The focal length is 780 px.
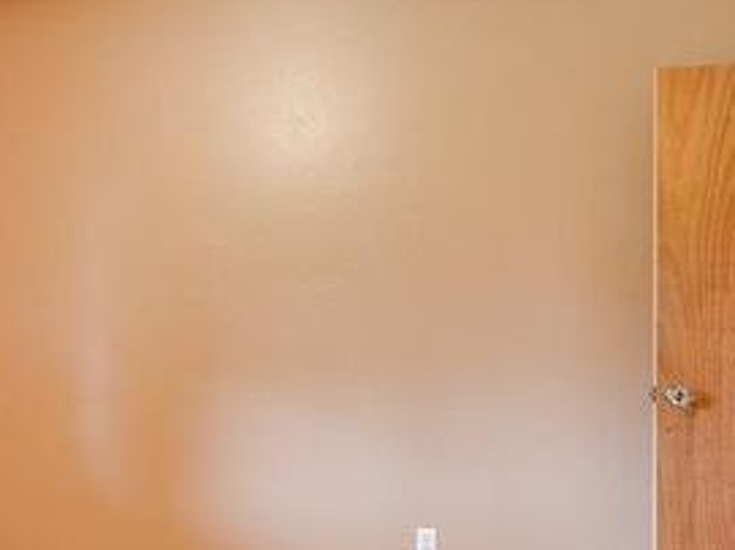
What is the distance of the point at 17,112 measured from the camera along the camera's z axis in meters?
3.14

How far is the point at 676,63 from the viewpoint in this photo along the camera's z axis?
10.3 feet

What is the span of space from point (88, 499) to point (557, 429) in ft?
6.17

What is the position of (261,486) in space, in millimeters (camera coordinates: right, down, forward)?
(-428, 847, 3027)

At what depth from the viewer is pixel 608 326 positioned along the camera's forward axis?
307 cm

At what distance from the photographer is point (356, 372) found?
306 cm

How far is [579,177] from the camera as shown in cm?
310

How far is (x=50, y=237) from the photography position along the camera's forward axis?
3107 mm

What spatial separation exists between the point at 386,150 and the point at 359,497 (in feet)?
4.43

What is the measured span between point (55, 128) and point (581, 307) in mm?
2189

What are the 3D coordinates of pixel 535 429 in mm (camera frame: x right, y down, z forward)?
(622, 599, 3037)

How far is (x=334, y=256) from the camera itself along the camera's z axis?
10.1 feet

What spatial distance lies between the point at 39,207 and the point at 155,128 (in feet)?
1.90

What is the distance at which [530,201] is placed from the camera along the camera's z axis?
10.2 feet

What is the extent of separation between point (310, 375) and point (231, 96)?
1144 mm

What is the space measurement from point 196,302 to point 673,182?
1786 mm

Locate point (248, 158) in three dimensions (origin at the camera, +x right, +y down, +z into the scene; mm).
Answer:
(-485, -449, 3118)

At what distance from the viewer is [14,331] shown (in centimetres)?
309
